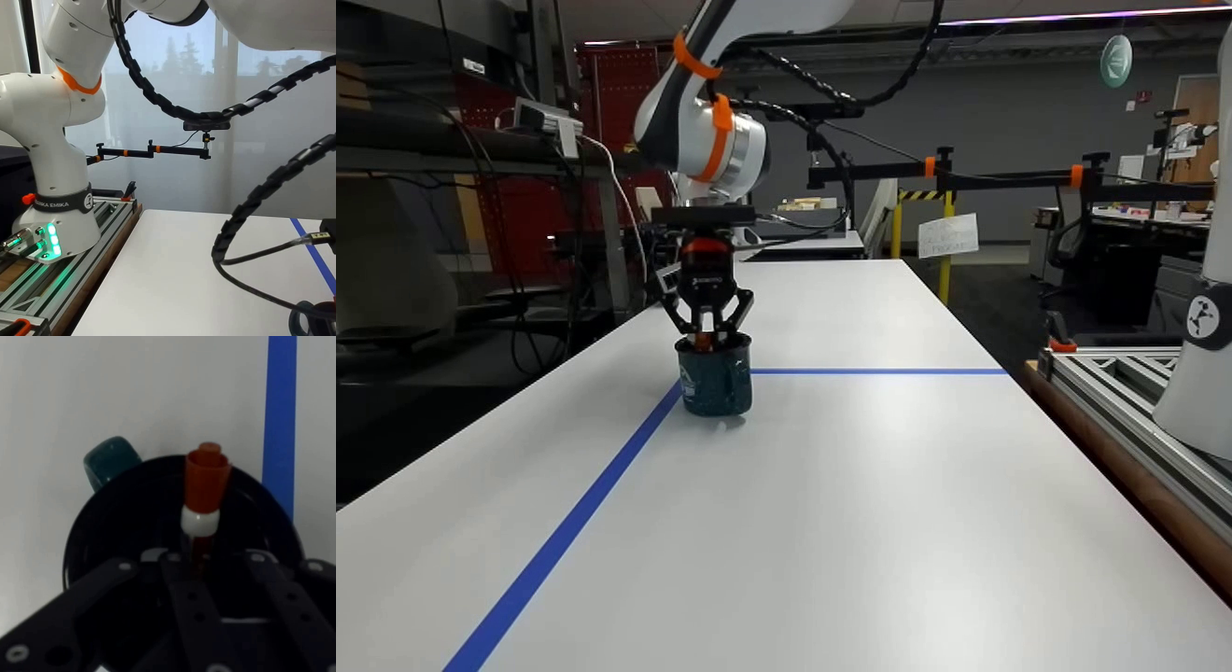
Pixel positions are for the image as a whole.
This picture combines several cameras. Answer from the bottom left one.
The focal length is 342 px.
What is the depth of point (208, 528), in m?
0.14
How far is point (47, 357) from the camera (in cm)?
27.9
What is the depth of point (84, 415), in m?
0.27
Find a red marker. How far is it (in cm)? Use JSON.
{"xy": [206, 485], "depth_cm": 13.0}
